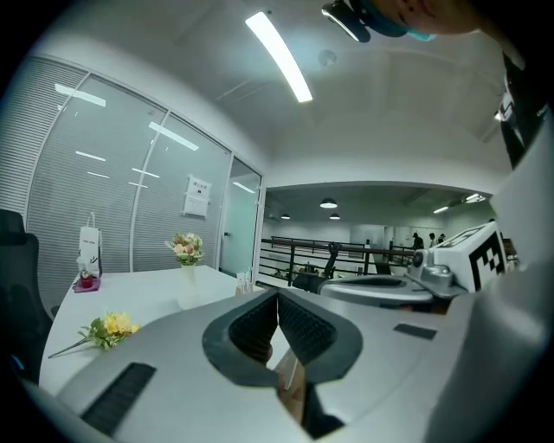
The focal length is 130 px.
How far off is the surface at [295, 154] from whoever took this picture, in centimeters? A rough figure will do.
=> around 267 cm
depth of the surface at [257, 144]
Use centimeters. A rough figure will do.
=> around 256 cm
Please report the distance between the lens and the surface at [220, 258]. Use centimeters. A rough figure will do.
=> around 307 cm
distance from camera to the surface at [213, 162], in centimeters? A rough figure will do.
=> around 171 cm
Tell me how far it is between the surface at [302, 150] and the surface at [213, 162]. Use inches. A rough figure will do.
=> around 73 in
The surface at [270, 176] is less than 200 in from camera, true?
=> yes
